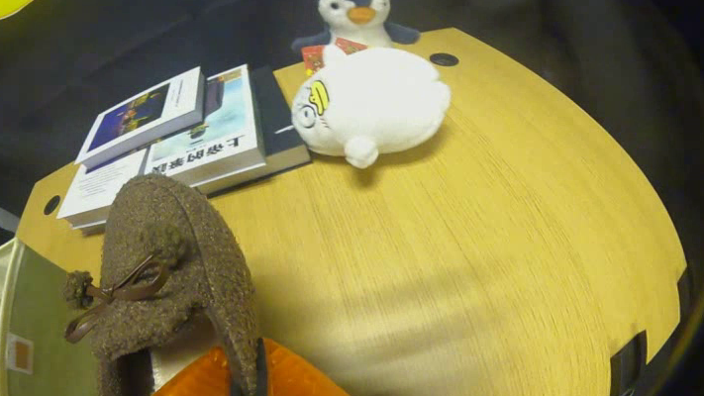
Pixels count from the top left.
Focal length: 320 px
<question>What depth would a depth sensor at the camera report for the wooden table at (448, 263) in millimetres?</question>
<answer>301</answer>
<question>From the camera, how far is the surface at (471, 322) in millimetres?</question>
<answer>259</answer>
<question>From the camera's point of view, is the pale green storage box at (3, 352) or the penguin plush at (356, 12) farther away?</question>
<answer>penguin plush</answer>
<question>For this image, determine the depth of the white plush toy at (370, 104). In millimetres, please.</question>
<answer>331</answer>
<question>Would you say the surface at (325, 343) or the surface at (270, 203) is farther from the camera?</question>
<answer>surface at (270, 203)</answer>
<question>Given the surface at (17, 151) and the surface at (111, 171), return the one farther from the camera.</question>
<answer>surface at (17, 151)</answer>
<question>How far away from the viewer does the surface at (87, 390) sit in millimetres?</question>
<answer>181</answer>
